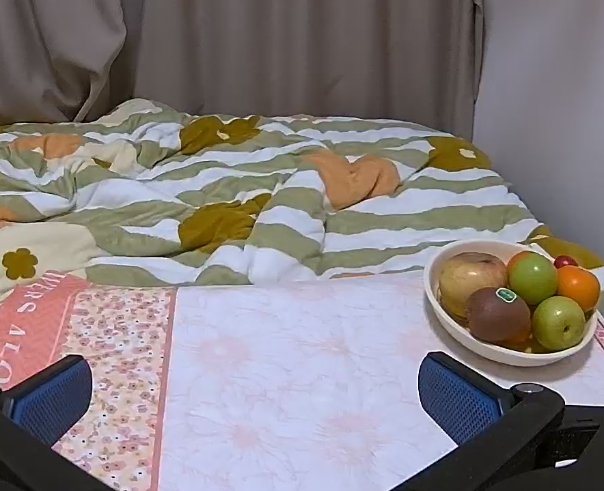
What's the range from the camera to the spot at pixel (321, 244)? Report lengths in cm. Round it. 94cm
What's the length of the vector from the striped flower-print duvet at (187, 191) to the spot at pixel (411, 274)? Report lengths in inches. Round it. 25in
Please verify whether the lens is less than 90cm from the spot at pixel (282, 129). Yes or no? no
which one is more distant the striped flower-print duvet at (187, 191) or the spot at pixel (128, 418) the striped flower-print duvet at (187, 191)
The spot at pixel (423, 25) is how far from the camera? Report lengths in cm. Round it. 150cm
